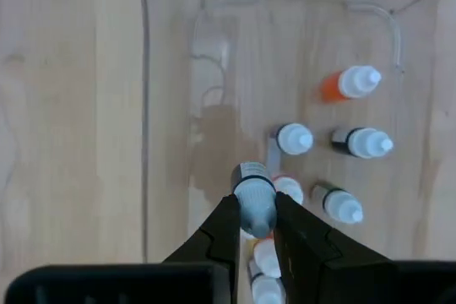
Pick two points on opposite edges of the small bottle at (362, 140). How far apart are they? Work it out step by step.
Actual span ≈ 1.7 cm
Edge pixels: (362, 127), (362, 158)
Apparent span = 158 - 127 = 31 px
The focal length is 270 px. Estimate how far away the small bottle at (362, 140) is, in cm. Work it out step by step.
Depth = focal length * actual span / apparent span = 270 * 1.7 / 31 = 14.8 cm
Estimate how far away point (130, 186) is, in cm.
18.6
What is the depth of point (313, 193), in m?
0.189
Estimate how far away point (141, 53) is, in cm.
17.7
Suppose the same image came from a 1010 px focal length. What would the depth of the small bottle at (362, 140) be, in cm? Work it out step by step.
Depth = focal length * actual span / apparent span = 1010 * 1.7 / 31 = 55.4 cm
